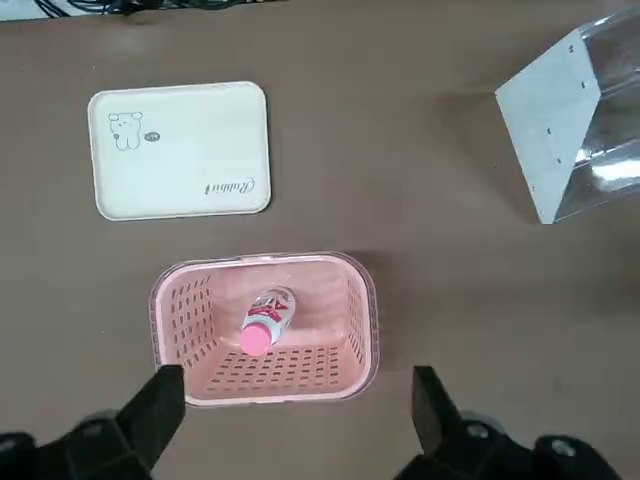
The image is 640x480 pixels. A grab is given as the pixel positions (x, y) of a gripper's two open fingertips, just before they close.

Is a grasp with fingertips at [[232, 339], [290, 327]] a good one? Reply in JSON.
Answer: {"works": true}

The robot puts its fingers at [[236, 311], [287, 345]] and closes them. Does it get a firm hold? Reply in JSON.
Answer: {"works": true}

